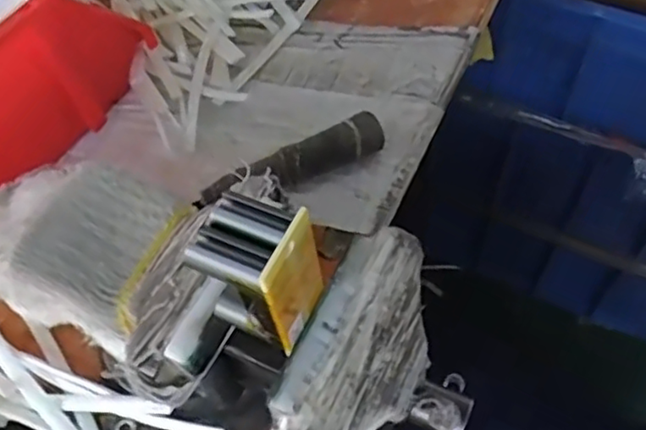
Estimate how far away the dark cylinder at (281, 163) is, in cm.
44.1
